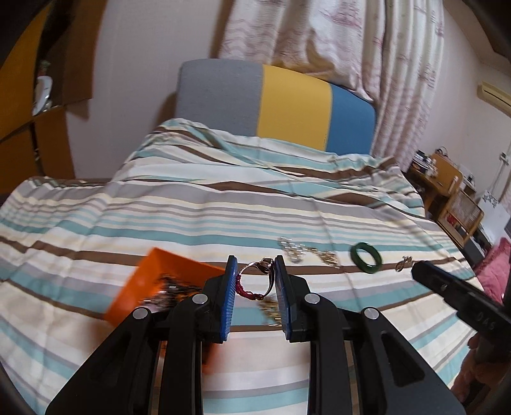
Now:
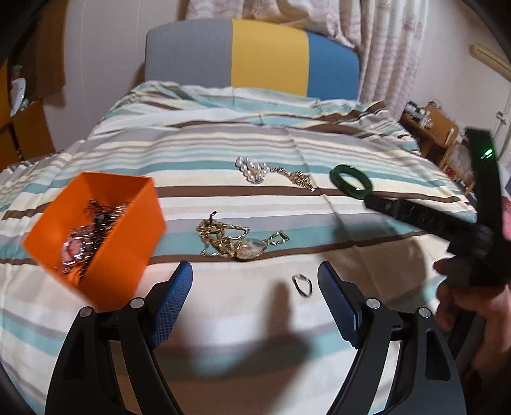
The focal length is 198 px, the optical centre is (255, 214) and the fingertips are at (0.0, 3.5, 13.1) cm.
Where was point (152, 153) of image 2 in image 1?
[203, 221]
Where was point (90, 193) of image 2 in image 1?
[161, 267]
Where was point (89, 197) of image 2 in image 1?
[160, 270]
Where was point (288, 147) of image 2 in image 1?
[318, 224]
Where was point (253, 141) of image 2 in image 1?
[290, 218]
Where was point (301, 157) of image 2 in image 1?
[329, 235]
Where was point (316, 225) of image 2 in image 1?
[340, 299]
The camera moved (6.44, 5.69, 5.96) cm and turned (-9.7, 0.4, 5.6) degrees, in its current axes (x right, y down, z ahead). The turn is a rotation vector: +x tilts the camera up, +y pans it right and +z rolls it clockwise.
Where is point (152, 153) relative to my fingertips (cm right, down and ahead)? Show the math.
Same point in image 1: (203, 221)
Lens distortion: too large to triangulate
Depth by eye ≈ 25.7 cm
Right of the camera ≈ -15.4 cm
Down from the camera ≈ -9.1 cm
Offset = (right, down, depth) − fingertips = (-15.4, -9.1, 25.7) − (0.0, 3.5, 13.1) = (-15.4, -12.6, 12.6) cm
If I closed now, would that point be between the fingertips? no
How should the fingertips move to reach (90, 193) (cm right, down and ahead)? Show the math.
Same point in image 1: (161, 267)
Lens distortion: too large to triangulate
Depth by eye ≈ 15.2 cm
Right of the camera ≈ -17.2 cm
Down from the camera ≈ -2.1 cm
Offset = (right, down, depth) − fingertips = (-17.2, -2.1, 15.2) − (0.0, 3.5, 13.1) = (-17.2, -5.6, 2.1) cm
If I closed now, would that point be between the fingertips? no
